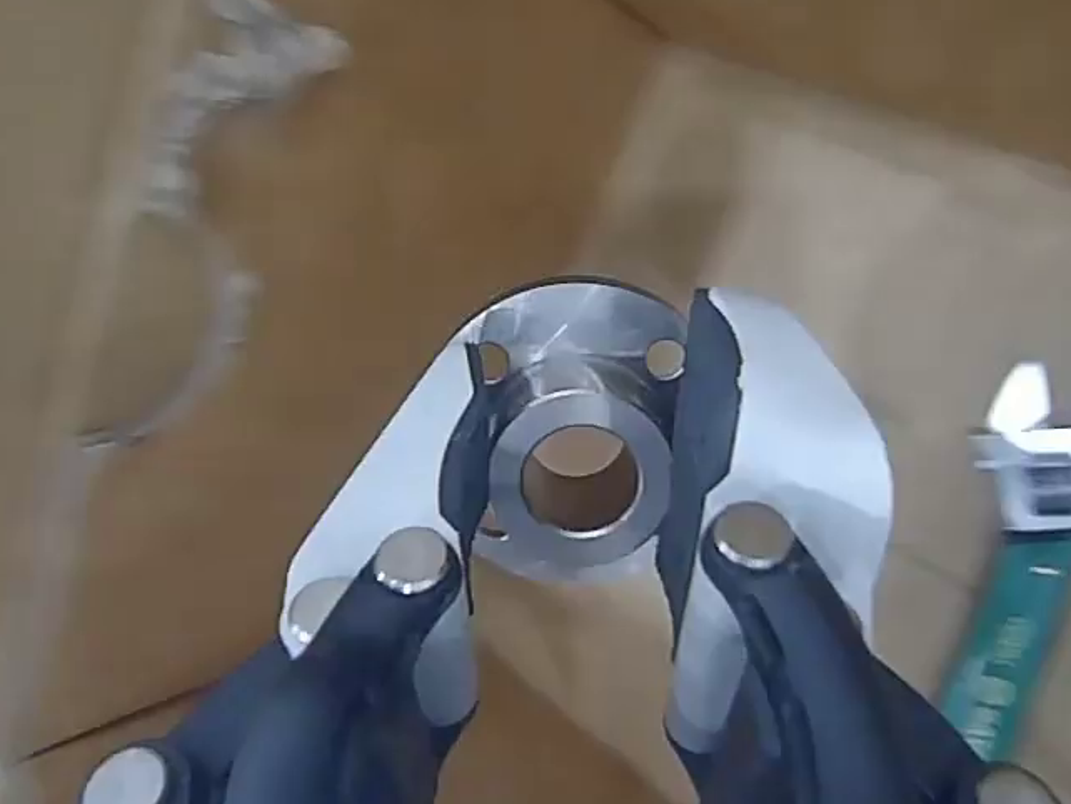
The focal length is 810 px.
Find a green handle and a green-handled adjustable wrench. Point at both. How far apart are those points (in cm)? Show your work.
Green handle: pixel (988, 696), depth ~ 19.9 cm
Green-handled adjustable wrench: pixel (1068, 482), depth ~ 19.2 cm
Gap across the image ~ 5.8 cm
Depth gap = 19.9 - 19.2 = 0.7 cm
Straight-line distance = sqrt(gap across the image**2 + depth gap**2) = sqrt(5.8**2 + 0.7**2) = 5.8 cm
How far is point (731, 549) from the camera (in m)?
0.086
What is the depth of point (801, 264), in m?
0.231
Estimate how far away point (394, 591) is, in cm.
8.4
